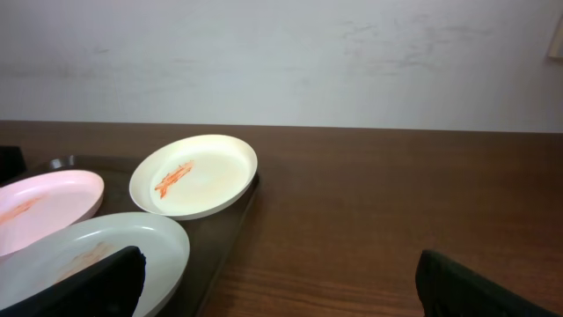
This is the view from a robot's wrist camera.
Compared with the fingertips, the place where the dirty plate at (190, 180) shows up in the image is higher.
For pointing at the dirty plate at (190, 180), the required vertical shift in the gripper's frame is down.
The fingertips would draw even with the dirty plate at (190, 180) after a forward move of 313 mm.
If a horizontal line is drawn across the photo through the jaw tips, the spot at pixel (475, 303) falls below it.
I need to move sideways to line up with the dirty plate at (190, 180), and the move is 139 mm to the left.
